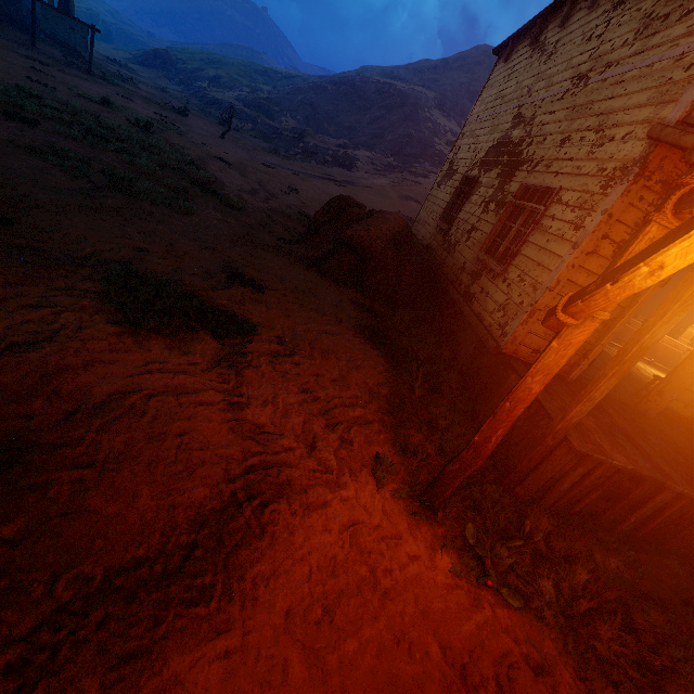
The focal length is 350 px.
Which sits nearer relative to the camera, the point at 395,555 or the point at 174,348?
the point at 395,555

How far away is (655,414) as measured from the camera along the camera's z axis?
18.4ft

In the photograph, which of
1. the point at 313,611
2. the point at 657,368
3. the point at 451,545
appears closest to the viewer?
the point at 313,611

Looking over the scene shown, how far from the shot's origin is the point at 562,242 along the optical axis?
16.0 ft

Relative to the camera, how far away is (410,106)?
3441cm

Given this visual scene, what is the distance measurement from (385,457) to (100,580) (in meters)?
2.52

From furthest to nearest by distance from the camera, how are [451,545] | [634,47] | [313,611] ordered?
1. [634,47]
2. [451,545]
3. [313,611]

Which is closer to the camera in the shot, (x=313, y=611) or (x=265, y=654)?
(x=265, y=654)

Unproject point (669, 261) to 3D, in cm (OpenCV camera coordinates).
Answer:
(152, -40, 163)

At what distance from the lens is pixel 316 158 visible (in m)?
27.5

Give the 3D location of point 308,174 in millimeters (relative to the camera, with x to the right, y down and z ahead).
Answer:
(-2297, -10319, 20703)

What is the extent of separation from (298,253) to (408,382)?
14.8ft

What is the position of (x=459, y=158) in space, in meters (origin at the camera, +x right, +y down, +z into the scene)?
(3.65, -6.12, 11.28)

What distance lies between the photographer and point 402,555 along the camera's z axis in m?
2.82

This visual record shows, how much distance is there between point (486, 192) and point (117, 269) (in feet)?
25.1

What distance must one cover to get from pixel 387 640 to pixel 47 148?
1008cm

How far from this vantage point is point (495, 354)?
209 inches

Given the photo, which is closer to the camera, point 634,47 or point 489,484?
point 489,484

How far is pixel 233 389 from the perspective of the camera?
142 inches

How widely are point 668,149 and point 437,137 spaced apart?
34.1 m

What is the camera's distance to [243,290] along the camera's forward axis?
18.2ft

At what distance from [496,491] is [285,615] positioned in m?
2.63

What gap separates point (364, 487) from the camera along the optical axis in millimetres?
3252
